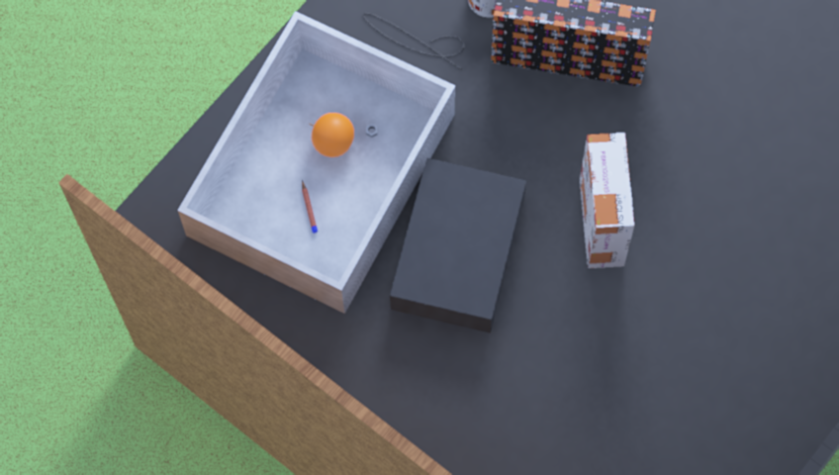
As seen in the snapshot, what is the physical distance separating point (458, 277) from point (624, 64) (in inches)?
18.44

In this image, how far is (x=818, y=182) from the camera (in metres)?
3.486

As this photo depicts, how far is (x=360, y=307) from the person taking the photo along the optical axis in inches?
134.55

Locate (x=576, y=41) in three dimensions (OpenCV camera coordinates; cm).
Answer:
(25.9, -32.5, 342.7)

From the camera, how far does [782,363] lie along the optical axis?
3.378 meters

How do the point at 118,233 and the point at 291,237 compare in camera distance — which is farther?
the point at 291,237

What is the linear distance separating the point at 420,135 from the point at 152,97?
101.7cm

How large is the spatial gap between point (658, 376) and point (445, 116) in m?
0.558

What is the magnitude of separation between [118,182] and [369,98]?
0.831 meters

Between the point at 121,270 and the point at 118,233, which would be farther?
the point at 121,270

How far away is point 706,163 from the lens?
3.500 metres

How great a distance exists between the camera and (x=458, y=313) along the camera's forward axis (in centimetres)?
334.2

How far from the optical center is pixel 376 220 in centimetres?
334.2

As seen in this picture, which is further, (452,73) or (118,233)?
(452,73)

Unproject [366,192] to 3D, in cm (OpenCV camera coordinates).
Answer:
(-8.9, -7.6, 348.4)

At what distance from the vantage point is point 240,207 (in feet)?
11.407

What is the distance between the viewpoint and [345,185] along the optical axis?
11.446ft
